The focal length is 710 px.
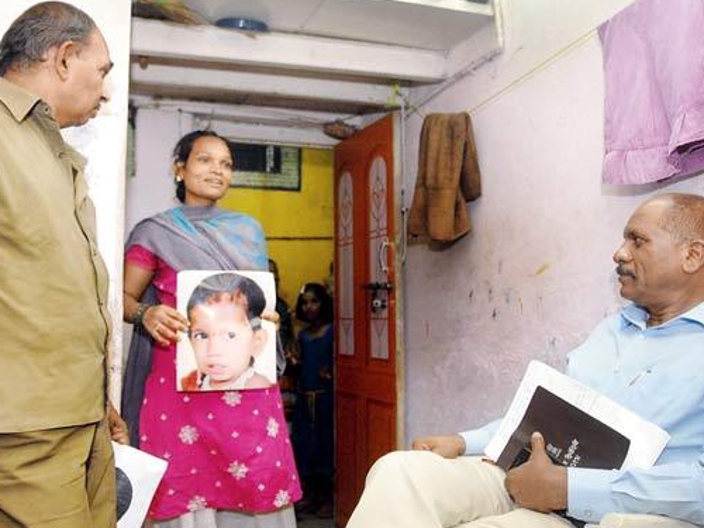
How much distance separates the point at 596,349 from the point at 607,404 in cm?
32

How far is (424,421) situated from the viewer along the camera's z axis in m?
3.55

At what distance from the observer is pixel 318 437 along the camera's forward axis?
4816 mm

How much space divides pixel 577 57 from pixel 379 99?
160cm

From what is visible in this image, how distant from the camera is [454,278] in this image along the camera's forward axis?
130 inches

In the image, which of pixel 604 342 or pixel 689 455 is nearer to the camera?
pixel 689 455

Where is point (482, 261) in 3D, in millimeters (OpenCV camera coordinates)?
(565, -12, 3077)

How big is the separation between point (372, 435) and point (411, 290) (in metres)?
0.84

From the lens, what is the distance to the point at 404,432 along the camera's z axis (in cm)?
369

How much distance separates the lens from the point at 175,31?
10.2 ft

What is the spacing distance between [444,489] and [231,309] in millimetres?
1009

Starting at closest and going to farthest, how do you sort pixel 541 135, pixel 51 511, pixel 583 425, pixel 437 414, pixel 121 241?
pixel 51 511, pixel 583 425, pixel 121 241, pixel 541 135, pixel 437 414

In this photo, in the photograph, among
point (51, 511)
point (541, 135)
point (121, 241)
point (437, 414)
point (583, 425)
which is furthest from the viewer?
point (437, 414)

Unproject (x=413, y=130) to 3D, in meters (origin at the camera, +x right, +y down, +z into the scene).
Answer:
(0.33, -0.72, 3.79)

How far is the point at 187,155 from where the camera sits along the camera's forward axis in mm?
2483

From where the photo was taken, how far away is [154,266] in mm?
2361

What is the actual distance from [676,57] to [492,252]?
1.29 m

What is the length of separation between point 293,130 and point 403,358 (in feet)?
5.60

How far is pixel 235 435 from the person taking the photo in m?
2.29

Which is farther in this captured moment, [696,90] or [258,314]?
[258,314]

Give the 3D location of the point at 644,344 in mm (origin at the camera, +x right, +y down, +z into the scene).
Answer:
(712, 196, 1728)

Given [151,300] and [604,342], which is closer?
[604,342]

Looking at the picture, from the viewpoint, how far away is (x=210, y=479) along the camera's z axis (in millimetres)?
2309
